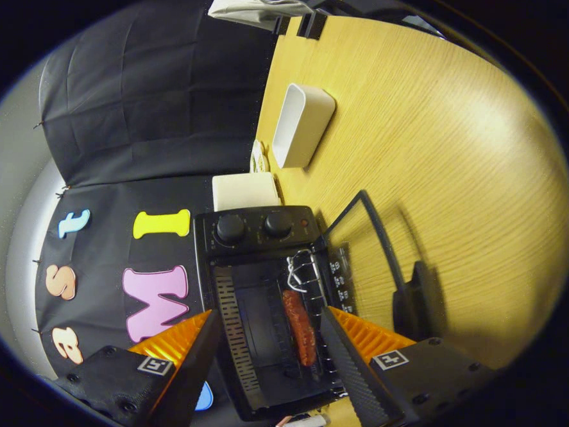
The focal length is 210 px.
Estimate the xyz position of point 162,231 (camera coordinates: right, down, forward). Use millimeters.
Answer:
(-572, 90, 871)

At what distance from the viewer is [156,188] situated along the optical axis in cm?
104.7

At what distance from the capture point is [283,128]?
1.034 feet

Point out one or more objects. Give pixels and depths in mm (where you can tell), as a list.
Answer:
- white rectangular plastic tray (303,124): 242 mm
- light wood-grain table (426,148): 132 mm
- black bar handle (410,310)
- wire rack (307,277)
- reddish-brown sausage (299,327): 200 mm
- pale cream rectangular block (244,190): 457 mm

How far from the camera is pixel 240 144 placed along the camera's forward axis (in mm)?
1078

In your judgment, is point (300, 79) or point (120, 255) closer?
point (300, 79)

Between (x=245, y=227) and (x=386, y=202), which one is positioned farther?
(x=245, y=227)

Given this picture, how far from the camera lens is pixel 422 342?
0.064m

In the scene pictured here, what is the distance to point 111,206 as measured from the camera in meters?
0.919

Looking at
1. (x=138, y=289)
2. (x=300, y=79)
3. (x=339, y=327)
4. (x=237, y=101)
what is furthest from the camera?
(x=237, y=101)

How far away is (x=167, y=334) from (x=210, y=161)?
115.1 centimetres

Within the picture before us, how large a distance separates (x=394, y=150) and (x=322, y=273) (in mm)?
175

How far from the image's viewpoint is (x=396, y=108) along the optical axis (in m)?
0.146

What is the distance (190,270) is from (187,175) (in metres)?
0.667

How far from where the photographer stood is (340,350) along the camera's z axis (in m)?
0.087

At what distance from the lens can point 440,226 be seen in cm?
13.1

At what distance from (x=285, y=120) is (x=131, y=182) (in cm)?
122.1

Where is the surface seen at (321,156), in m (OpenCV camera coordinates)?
(0.054, -0.093, 0.286)
